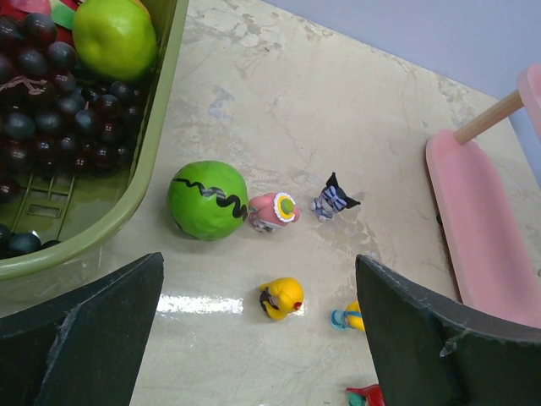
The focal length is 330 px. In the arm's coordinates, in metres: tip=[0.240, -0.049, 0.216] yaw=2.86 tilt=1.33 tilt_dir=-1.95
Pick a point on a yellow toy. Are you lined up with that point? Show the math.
Yellow toy: at (282, 295)
Spot straight below the gripper: (179, 320)
Gap right in the picture: about 0.086 m
Gap up in the picture: about 0.022 m
Picture right, in the arm's axes = (cos(yaw), sin(yaw)) = (cos(2.86), sin(2.86)) = (-0.961, 0.278)
Picture up, in the arm's axes = (-sin(yaw), cos(yaw)) = (-0.278, -0.961)
Move = gap right * picture right + gap up * picture up = 0.086 * (-0.961, 0.278) + 0.022 * (-0.278, -0.961) = (-0.089, 0.003) m
Goal = tip + move = (0.240, -0.049) + (-0.089, 0.003) = (0.151, -0.046) m
Length of the move = sqrt((-0.089)^2 + 0.003^2) = 0.089 m
Lined up (within 0.02 m)? 0.089 >= 0.02, so no
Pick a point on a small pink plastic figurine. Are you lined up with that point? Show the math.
Small pink plastic figurine: at (273, 211)
Spot straight below the gripper: (179, 320)
Gap right in the picture: about 0.075 m
Gap up in the picture: about 0.109 m
Picture right, in the arm's axes = (cos(yaw), sin(yaw)) = (cos(2.86), sin(2.86)) = (-0.961, 0.278)
Picture up, in the arm's axes = (-sin(yaw), cos(yaw)) = (-0.278, -0.961)
Move = gap right * picture right + gap up * picture up = 0.075 * (-0.961, 0.278) + 0.109 * (-0.278, -0.961) = (-0.102, -0.084) m
Goal = tip + move = (0.240, -0.049) + (-0.102, -0.084) = (0.138, -0.133) m
Length of the move = sqrt((-0.102)^2 + (-0.084)^2) = 0.132 m
Lined up (within 0.02 m)? 0.132 >= 0.02, so no
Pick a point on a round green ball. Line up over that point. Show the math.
Round green ball: at (204, 186)
Spot straight below the gripper: (179, 320)
Gap right in the picture: about -0.005 m (as if seen from straight overhead; perspective puts the point's pixel right of the landing spot)
Gap up in the picture: about 0.107 m
Picture right, in the arm's axes = (cos(yaw), sin(yaw)) = (cos(2.86), sin(2.86)) = (-0.961, 0.278)
Picture up, in the arm's axes = (-sin(yaw), cos(yaw)) = (-0.278, -0.961)
Move = gap right * picture right + gap up * picture up = -0.005 * (-0.961, 0.278) + 0.107 * (-0.278, -0.961) = (-0.025, -0.104) m
Goal = tip + move = (0.240, -0.049) + (-0.025, -0.104) = (0.215, -0.153) m
Length of the move = sqrt((-0.025)^2 + (-0.104)^2) = 0.107 m
Lined up already (within 0.02 m)? 0.107 >= 0.02, so no
